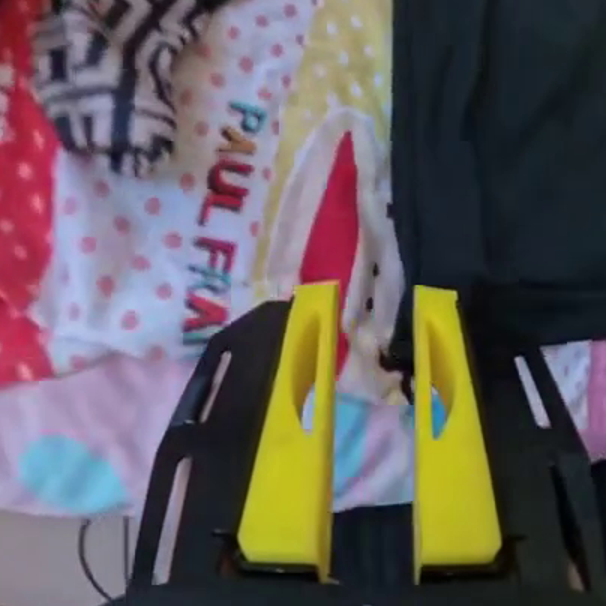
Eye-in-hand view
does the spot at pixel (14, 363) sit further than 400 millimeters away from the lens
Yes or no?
no
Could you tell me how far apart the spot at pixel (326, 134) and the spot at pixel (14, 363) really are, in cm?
It's about 26.0 centimeters.
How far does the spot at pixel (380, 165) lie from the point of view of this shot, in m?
0.317 meters.
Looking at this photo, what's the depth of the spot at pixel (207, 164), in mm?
Its depth is about 270 millimeters.
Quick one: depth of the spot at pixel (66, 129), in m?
The camera is 0.202 meters from the spot at pixel (66, 129).
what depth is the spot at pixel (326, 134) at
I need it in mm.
I'd estimate 299 millimeters.
